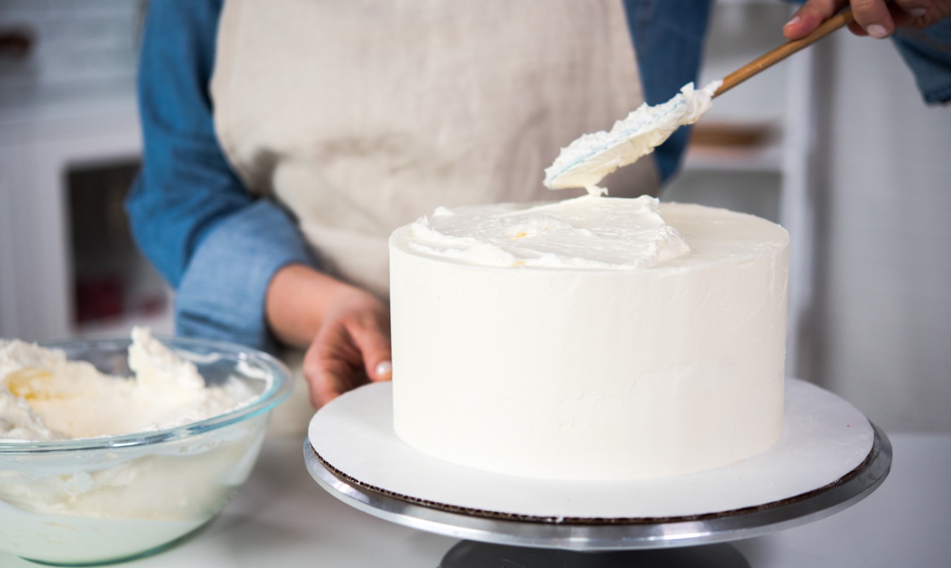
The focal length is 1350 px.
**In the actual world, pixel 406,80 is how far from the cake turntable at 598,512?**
About 48.8 cm.

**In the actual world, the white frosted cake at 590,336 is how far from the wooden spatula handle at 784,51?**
About 22.1 cm.

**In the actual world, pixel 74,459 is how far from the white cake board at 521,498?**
About 23.7 cm.

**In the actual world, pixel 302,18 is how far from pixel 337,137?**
About 9.6 cm.

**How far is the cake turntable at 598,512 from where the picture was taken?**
About 63.7 cm.

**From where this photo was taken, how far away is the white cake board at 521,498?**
About 65.5 cm.

